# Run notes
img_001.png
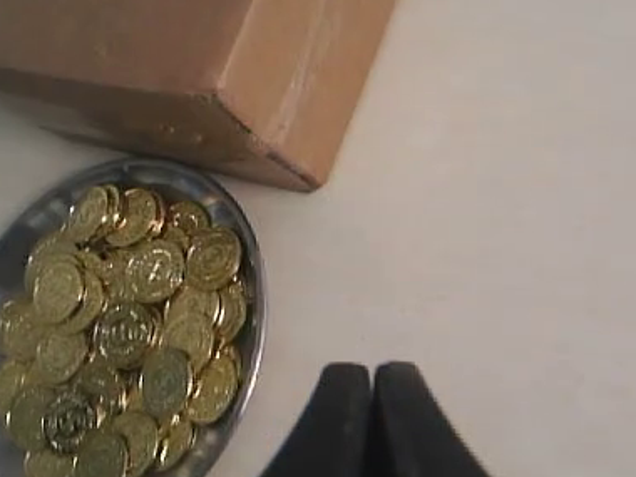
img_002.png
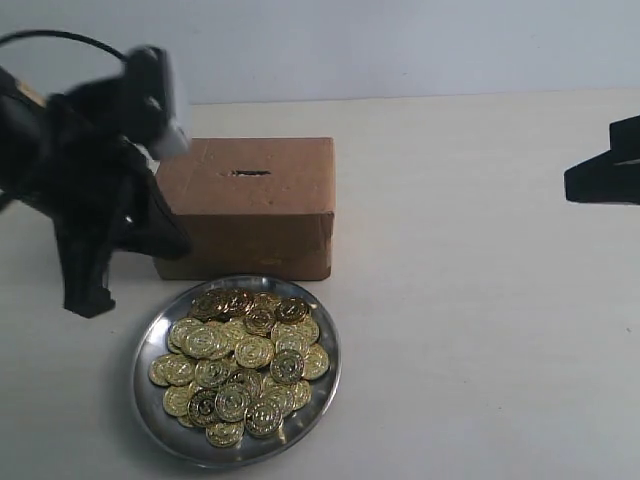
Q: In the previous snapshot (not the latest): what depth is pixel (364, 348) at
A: 15 inches
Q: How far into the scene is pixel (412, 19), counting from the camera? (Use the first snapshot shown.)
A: 17 inches
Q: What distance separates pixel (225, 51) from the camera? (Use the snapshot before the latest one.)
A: 13 inches
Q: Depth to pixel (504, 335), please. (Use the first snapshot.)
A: 14 inches
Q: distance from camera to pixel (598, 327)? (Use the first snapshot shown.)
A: 14 inches
